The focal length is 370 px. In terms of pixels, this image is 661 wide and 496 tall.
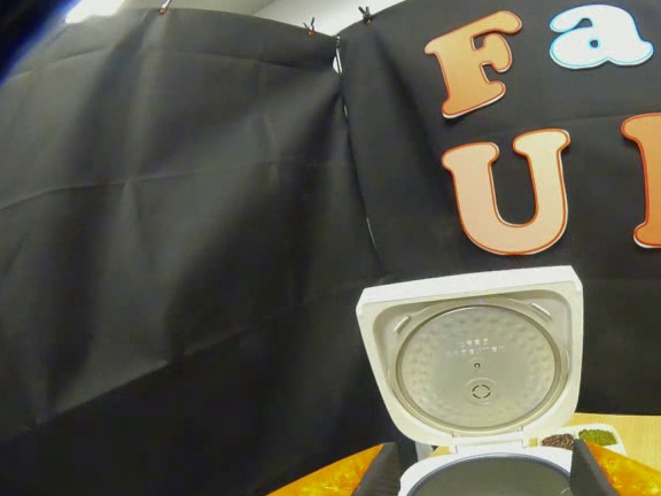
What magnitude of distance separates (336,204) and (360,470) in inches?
39.75

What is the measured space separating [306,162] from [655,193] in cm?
89.0

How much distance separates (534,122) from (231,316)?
0.840 m

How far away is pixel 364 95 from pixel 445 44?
0.346 metres

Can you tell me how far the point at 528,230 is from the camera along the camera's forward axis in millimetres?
741

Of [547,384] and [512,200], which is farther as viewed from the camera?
[512,200]

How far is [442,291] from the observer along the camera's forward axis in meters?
0.344

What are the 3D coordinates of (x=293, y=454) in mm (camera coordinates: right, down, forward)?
(-142, 559, 793)

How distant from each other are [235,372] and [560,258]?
0.781 metres

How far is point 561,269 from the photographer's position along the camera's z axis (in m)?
0.301

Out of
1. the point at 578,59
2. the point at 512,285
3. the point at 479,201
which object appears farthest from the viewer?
the point at 479,201

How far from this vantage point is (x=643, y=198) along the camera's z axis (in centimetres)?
51.4

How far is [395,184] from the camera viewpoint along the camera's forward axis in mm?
1091

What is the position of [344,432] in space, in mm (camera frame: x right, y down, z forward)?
(1, 570, 913)

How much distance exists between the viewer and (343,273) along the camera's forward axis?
1.054 meters

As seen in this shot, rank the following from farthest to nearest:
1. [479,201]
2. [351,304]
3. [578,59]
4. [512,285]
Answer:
[351,304] → [479,201] → [578,59] → [512,285]

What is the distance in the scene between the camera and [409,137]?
104.1 cm

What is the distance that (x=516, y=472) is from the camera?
0.330 metres

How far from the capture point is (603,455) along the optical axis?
83 millimetres

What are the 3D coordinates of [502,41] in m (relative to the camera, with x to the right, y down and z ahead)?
(0.366, -0.643, 0.759)

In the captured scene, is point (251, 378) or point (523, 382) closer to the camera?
point (523, 382)

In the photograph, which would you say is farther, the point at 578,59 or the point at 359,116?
the point at 359,116

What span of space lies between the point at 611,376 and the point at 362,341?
0.688 m
